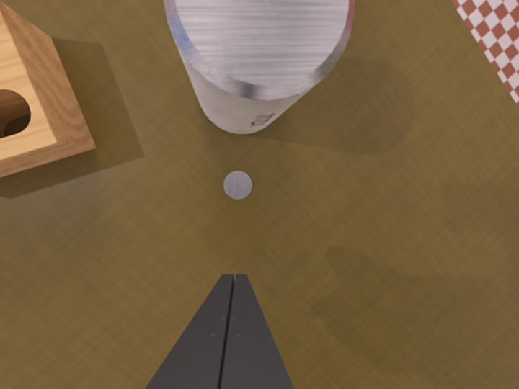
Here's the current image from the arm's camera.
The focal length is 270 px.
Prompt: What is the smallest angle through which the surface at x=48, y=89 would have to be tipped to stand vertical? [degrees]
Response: 0°

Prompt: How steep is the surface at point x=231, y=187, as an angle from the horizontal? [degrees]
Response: 0°

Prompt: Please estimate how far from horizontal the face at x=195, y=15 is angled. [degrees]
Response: 0°

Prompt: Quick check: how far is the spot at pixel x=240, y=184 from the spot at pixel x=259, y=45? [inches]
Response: 5.2 in

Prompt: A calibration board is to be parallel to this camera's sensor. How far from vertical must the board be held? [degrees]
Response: 80°

